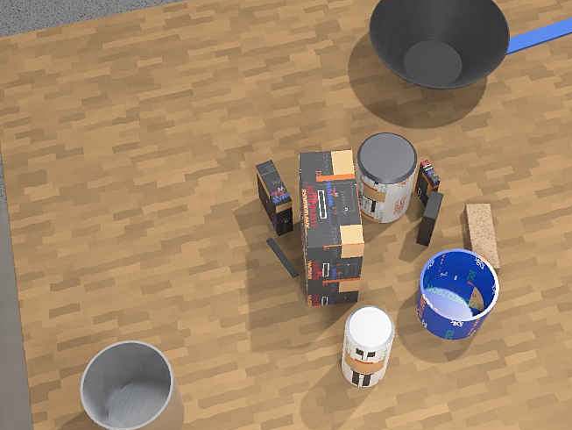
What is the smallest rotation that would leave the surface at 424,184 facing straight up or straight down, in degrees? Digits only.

90

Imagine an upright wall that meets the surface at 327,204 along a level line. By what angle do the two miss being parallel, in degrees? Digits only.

90

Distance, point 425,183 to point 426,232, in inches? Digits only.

2.6

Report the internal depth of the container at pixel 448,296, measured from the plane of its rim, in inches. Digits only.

2.5

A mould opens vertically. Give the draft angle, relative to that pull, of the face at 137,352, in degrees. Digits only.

1

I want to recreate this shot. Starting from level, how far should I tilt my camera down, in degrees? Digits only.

62

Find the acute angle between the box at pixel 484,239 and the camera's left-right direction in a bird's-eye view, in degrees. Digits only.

89

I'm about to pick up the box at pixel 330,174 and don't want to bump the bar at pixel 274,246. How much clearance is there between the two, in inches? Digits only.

0.3

